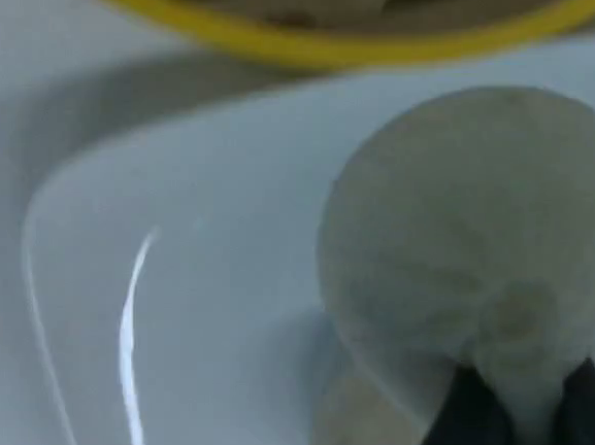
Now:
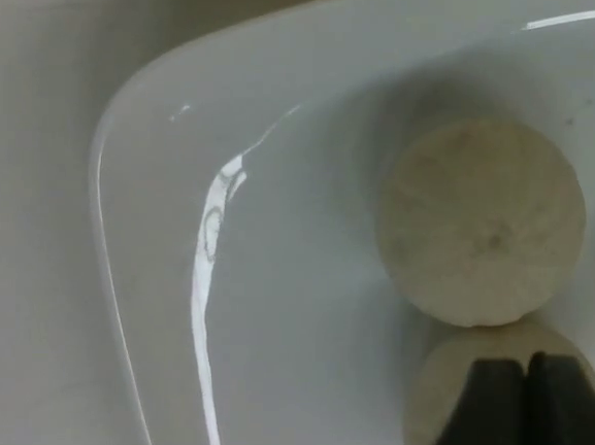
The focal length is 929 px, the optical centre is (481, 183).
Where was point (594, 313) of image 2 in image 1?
hidden
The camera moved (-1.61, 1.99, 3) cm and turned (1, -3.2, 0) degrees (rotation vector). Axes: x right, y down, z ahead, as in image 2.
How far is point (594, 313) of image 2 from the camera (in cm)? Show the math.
Match in image 1: hidden, so can't triangulate
Estimated depth ≈ 25.9 cm
